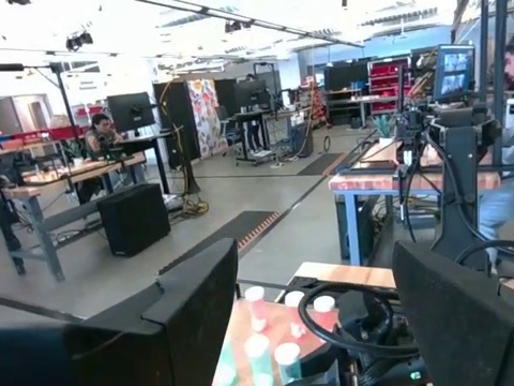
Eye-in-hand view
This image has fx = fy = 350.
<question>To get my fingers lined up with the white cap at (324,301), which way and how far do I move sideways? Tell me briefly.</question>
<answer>Roughly 35 mm to the right.</answer>
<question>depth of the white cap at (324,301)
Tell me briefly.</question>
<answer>Maybe 458 mm.</answer>
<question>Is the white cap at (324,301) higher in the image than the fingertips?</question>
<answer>No.</answer>
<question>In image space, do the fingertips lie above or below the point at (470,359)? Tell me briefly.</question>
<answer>The fingertips appear above the point at (470,359) in the photo.</answer>
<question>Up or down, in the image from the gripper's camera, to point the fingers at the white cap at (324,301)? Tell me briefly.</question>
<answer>Down, in its own frame.</answer>
